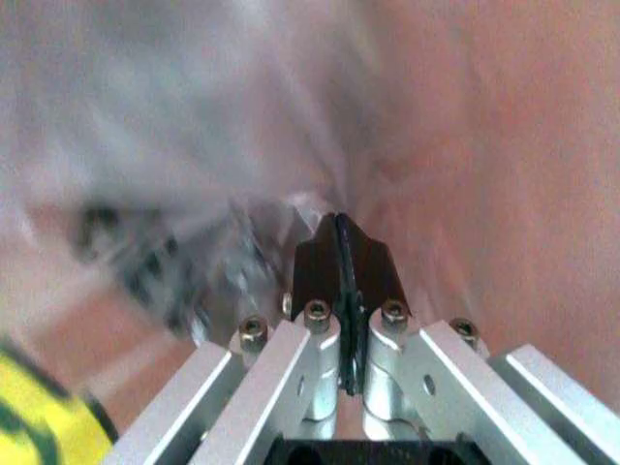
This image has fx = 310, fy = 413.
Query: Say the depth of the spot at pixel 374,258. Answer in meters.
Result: I'd say 0.115 meters.
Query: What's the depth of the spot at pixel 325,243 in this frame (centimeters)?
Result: I'd say 12.1 centimeters.
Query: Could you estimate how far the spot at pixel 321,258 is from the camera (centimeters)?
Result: 11.5 centimeters, roughly.
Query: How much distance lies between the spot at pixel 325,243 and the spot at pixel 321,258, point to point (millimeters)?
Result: roughly 7 millimeters
